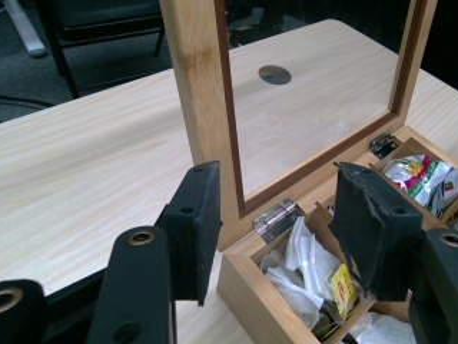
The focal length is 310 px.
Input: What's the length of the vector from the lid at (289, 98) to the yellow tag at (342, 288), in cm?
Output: about 13.0 centimeters
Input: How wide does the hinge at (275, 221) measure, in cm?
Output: about 1.7 centimeters
